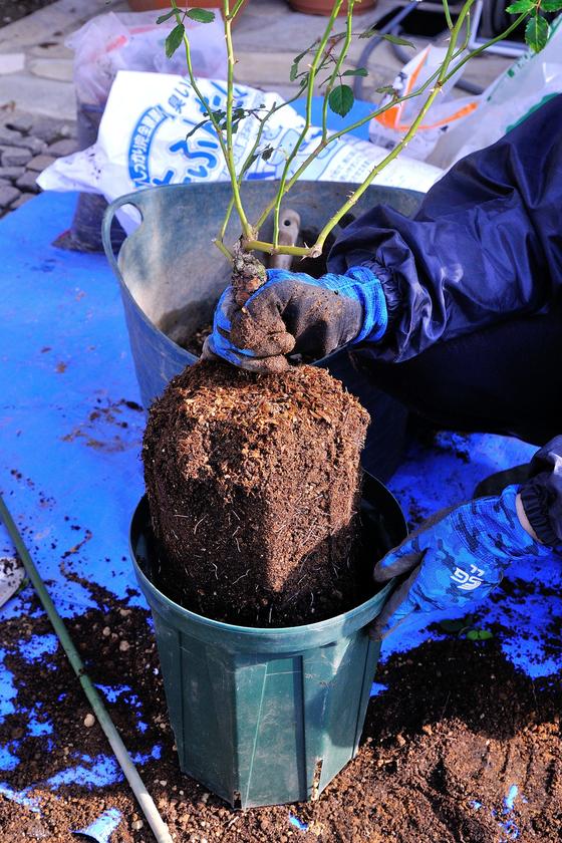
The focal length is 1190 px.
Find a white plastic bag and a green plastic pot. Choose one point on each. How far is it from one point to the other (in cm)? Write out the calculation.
White plastic bag: at (200, 159), depth ≈ 153.4 cm
Green plastic pot: at (269, 680), depth ≈ 98.5 cm
Offset in the image plane ≈ 56.1 cm
Depth offset = 153.4 - 98.5 = 54.9 cm
Straight-line distance = √(offset in the image plane² + depth offset²) = √(56.1² + 54.9²) = 78.5 cm
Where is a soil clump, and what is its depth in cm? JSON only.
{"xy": [255, 494], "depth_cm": 93.3}
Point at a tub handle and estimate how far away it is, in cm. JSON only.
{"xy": [108, 224], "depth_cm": 127.1}
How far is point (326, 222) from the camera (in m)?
1.43
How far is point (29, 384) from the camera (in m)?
1.54
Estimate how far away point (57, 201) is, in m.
1.93
